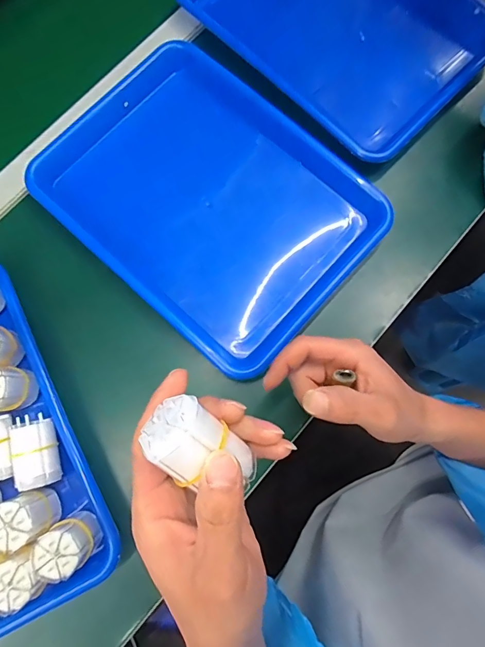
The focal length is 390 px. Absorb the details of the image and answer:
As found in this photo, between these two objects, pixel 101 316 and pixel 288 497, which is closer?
pixel 101 316

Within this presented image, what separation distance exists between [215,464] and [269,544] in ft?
1.222

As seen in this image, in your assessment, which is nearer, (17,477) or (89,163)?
(17,477)

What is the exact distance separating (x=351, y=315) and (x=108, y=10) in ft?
2.211

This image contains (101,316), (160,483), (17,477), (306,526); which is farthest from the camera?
(306,526)

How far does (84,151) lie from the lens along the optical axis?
433 millimetres

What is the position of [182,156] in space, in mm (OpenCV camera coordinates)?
(-68, -190, 448)

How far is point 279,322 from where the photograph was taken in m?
0.409

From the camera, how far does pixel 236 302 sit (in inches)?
16.98

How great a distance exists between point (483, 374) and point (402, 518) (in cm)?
50.6

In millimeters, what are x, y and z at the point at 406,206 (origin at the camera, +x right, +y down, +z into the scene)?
(258, -184, 617)

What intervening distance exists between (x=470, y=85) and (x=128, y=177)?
42.1cm

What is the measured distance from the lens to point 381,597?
30.0 centimetres

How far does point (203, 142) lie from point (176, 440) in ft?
1.194

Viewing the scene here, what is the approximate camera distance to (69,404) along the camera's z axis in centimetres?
39.7

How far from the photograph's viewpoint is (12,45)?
620mm

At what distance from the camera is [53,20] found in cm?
63.2

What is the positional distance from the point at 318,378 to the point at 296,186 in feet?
0.747

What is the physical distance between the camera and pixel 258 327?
0.414 m

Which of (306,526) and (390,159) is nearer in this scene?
(390,159)

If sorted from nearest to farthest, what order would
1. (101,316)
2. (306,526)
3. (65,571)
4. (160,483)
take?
(160,483) → (65,571) → (101,316) → (306,526)

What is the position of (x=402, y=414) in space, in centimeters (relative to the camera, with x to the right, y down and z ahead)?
(11.6, 6.6, 28.4)

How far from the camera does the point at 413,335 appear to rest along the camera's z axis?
0.842 metres
